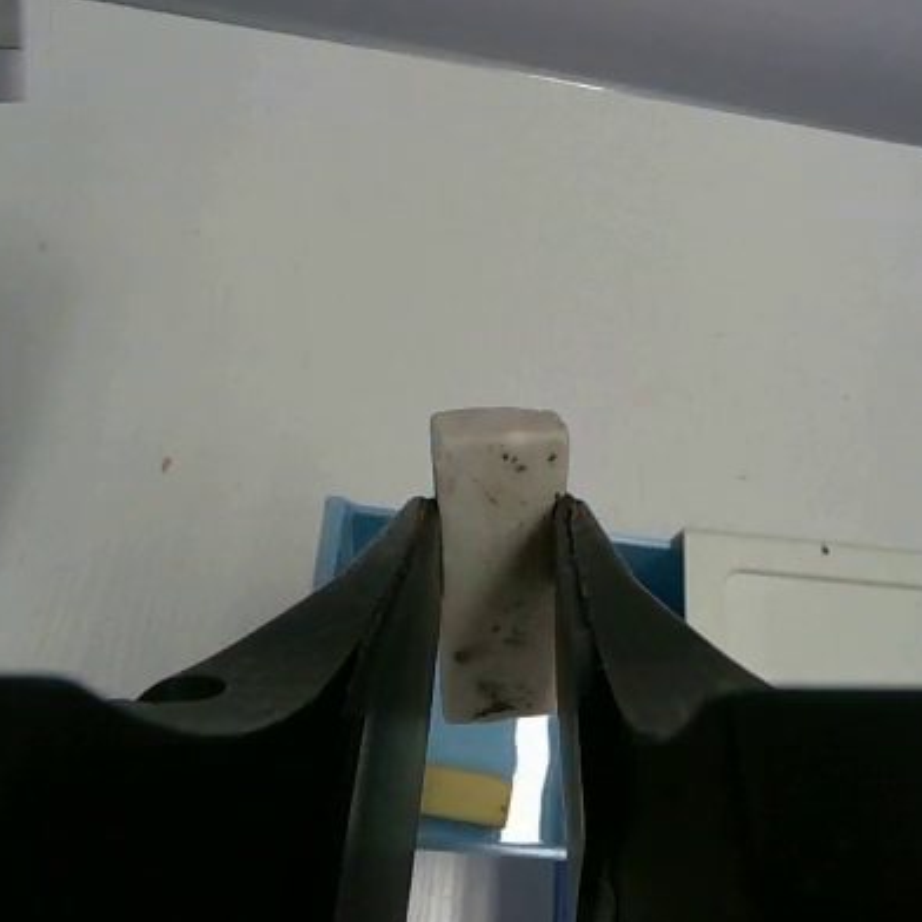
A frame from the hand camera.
- What's the distance between the gripper's fingertips and the whitish speckled eraser block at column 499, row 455? Reply in plain English.
- Measured from the fingertips, the whitish speckled eraser block is 0.012 m away.
